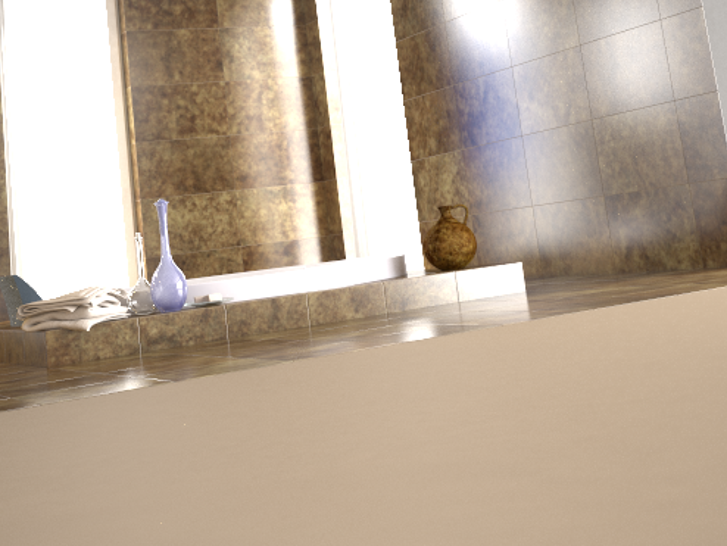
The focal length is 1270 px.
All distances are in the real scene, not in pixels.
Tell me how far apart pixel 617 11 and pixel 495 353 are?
3.10m

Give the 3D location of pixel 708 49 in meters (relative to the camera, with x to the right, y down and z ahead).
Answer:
(1.44, -0.91, 5.22)

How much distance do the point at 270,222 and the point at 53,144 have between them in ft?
4.93

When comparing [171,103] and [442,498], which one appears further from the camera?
[171,103]

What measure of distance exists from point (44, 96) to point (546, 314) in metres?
4.66

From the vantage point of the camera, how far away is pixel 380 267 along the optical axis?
17.9ft

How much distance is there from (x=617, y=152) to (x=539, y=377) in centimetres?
354

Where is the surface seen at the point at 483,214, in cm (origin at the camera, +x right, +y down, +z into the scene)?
(64, -32, 692)

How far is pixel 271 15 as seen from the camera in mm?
8478

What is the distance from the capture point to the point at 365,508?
150 centimetres

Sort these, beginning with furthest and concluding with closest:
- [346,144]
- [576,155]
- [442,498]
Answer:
[346,144] > [576,155] > [442,498]

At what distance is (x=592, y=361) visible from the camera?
2.63m

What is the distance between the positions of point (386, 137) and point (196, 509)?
695cm

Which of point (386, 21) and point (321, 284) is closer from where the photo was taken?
point (321, 284)

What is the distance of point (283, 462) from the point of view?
189 centimetres

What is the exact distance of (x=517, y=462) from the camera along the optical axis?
165 cm

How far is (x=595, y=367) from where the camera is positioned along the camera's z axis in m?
2.53

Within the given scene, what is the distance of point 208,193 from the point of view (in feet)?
27.1

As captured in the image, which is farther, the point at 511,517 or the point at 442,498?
the point at 442,498

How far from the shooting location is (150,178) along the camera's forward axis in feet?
26.5

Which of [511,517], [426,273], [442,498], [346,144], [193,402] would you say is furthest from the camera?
[346,144]

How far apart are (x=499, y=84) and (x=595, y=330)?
3.50 m

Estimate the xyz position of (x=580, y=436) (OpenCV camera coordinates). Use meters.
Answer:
(0.29, 0.21, 1.78)
